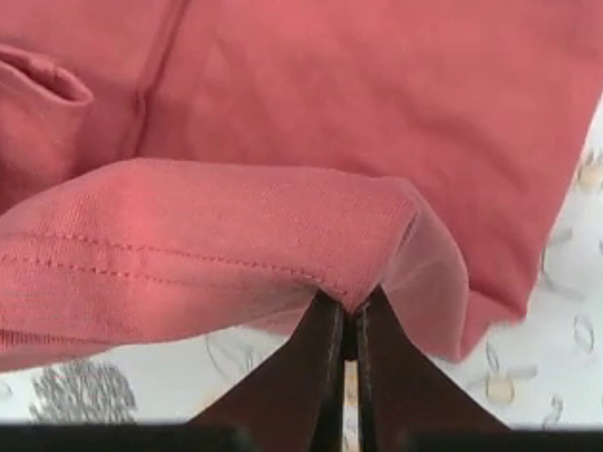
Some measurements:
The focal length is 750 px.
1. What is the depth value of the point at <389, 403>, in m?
0.086 m
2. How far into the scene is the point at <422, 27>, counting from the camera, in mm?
237 mm
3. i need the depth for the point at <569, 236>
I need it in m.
0.231 m
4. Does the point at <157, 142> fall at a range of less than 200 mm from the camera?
no
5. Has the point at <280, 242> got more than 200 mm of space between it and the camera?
no
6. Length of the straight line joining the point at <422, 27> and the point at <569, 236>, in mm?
81 mm
